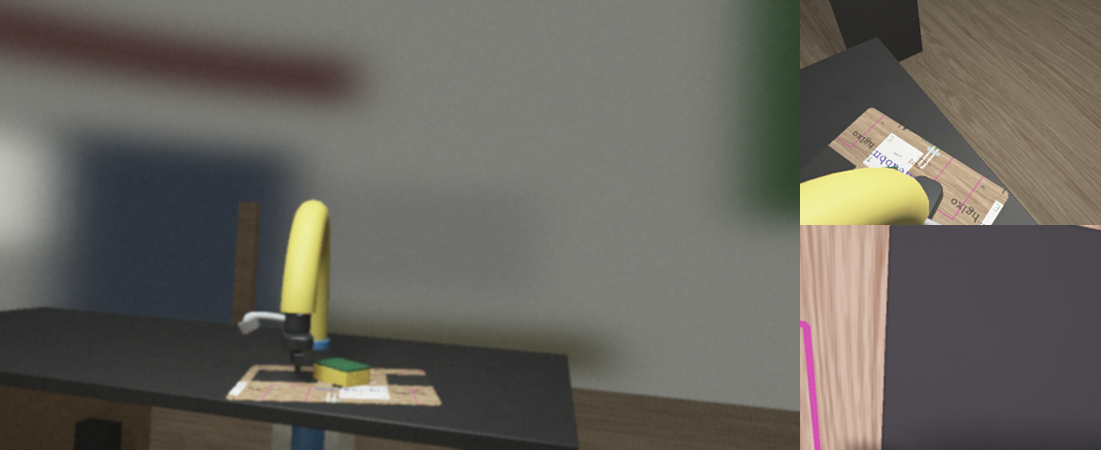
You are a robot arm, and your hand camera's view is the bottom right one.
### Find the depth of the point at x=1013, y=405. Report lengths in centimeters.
11.5 cm

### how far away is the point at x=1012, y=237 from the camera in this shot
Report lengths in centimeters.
9.0 cm

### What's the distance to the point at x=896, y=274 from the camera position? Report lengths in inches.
3.9 in

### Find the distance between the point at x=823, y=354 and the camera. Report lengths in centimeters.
11.5 cm

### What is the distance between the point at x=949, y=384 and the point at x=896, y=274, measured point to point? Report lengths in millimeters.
41 mm

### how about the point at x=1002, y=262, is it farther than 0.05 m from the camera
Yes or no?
yes

